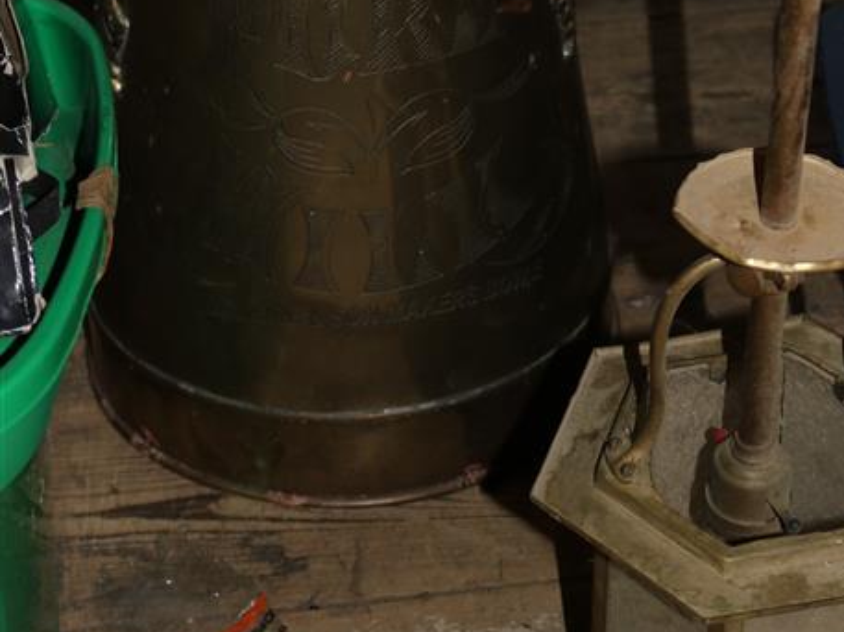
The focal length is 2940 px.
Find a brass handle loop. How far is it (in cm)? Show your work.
Position in the image: (658, 370)
Endpoints: (625, 481), (702, 255)
Size in pixels = √((702 − 625)² + (481 − 255)²) = 239 px
Real size ≈ 10.9 cm
Distance = focal length × real size / size in pixels = 2940 × 10.9 / 239 = 134.1 cm
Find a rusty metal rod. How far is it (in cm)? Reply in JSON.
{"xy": [796, 45], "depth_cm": 124.7}
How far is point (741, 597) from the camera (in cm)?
133.2
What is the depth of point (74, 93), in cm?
157.2
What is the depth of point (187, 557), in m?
1.628
